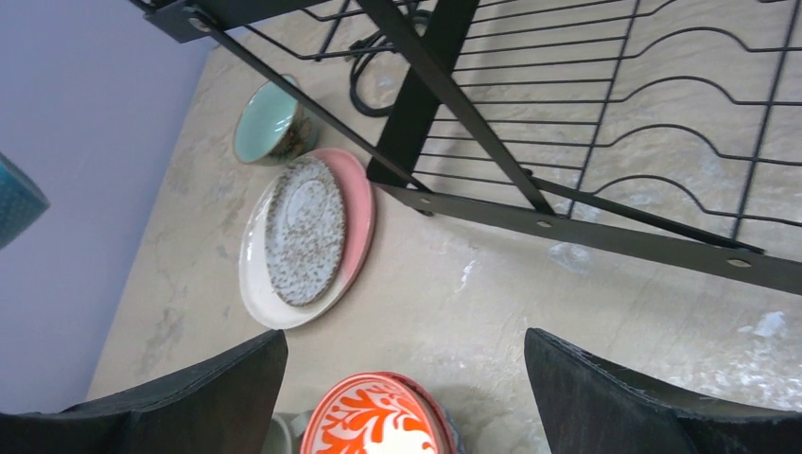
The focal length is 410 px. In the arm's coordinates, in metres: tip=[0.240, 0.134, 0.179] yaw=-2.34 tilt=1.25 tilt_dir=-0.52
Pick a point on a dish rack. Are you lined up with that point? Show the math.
Dish rack: pixel (591, 130)
Spot straight below the gripper: (555, 372)
Offset right in the image ≈ 0.058 m
Offset up in the image ≈ 0.161 m
Image right, in the arm's axes = (cos(yaw), sin(yaw)) = (cos(-2.34), sin(-2.34)) = (-0.696, -0.718)
Image up, in the arm's axes = (-sin(yaw), cos(yaw)) = (0.718, -0.696)
Move = offset right × image right + offset up × image up = 0.058 × (-0.696, -0.718) + 0.161 × (0.718, -0.696) = (0.075, -0.154) m
New position = tip + move = (0.240, 0.134) + (0.075, -0.154) = (0.315, -0.020) m
Length of the move = √(0.075² + (-0.154)²) = 0.171 m
Lined up (within 0.02 m)? 0.171 ≥ 0.02, so no
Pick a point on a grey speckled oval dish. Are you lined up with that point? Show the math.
Grey speckled oval dish: pixel (305, 227)
Spot straight below the gripper: (555, 372)
Offset right in the image ≈ -0.241 m
Offset up in the image ≈ 0.168 m
Image right, in the arm's axes = (cos(yaw), sin(yaw)) = (cos(-2.34), sin(-2.34)) = (-0.696, -0.718)
Image up, in the arm's axes = (-sin(yaw), cos(yaw)) = (0.718, -0.696)
Move = offset right × image right + offset up × image up = -0.241 × (-0.696, -0.718) + 0.168 × (0.718, -0.696) = (0.288, 0.056) m
New position = tip + move = (0.240, 0.134) + (0.288, 0.056) = (0.528, 0.190) m
Length of the move = √(0.288² + 0.056²) = 0.293 m
Lined up (within 0.02 m)? 0.293 ≥ 0.02, so no
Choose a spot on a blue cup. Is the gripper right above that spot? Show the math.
Blue cup: pixel (24, 200)
Spot straight below the gripper: (555, 372)
Offset right in the image ≈ -0.281 m
Offset up in the image ≈ 0.118 m
Image right, in the arm's axes = (cos(yaw), sin(yaw)) = (cos(-2.34), sin(-2.34)) = (-0.696, -0.718)
Image up, in the arm's axes = (-sin(yaw), cos(yaw)) = (0.718, -0.696)
Move = offset right × image right + offset up × image up = -0.281 × (-0.696, -0.718) + 0.118 × (0.718, -0.696) = (0.280, 0.120) m
New position = tip + move = (0.240, 0.134) + (0.280, 0.120) = (0.520, 0.254) m
Length of the move = √(0.280² + 0.120²) = 0.305 m
Lined up (within 0.02 m)? 0.305 ≥ 0.02, so no
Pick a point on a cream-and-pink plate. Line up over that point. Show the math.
Cream-and-pink plate: pixel (271, 311)
Spot straight below the gripper: (555, 372)
Offset right in the image ≈ -0.291 m
Offset up in the image ≈ 0.083 m
Image right, in the arm's axes = (cos(yaw), sin(yaw)) = (cos(-2.34), sin(-2.34)) = (-0.696, -0.718)
Image up, in the arm's axes = (-sin(yaw), cos(yaw)) = (0.718, -0.696)
Move = offset right × image right + offset up × image up = -0.291 × (-0.696, -0.718) + 0.083 × (0.718, -0.696) = (0.262, 0.151) m
New position = tip + move = (0.240, 0.134) + (0.262, 0.151) = (0.502, 0.285) m
Length of the move = √(0.262² + 0.151²) = 0.302 m
Lined up to begin with (within 0.02 m)? 0.302 ≥ 0.02, so no
